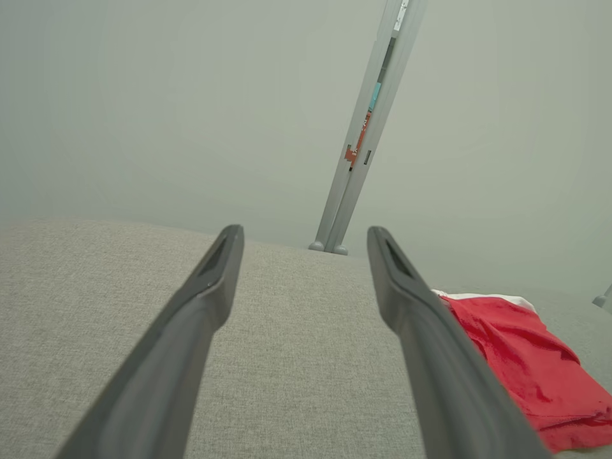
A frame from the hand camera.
pixel <258, 183> z distance from camera	29 in
pixel <529, 326> z distance from camera	14 in
pixel <547, 233> z distance from camera	36 in
pixel <547, 219> z distance from camera	35 in
pixel <40, 347> z distance from camera	9 in
pixel <314, 434> z distance from camera	9 in
